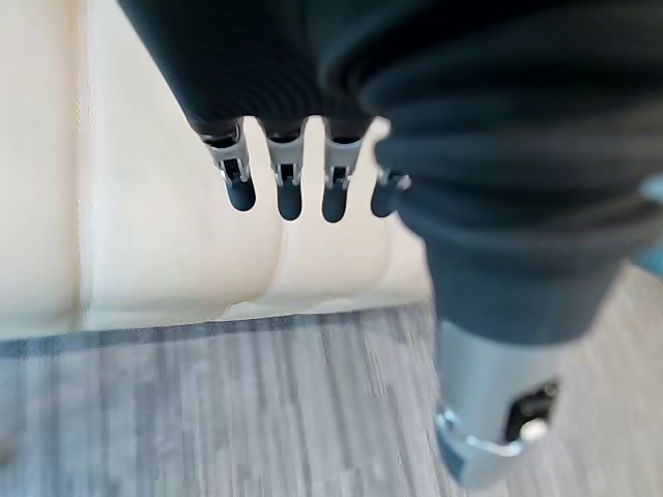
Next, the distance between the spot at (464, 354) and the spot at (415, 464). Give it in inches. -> That's roughly 40.2 inches.
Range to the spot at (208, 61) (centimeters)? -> The camera is 7.0 centimeters from the spot at (208, 61).
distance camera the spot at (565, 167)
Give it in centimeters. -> Around 4.6 centimeters.
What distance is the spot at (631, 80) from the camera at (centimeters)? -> It's roughly 4.0 centimeters from the lens.
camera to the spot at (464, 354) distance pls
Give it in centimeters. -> Approximately 6.8 centimeters.
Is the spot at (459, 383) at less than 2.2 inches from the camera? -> nope
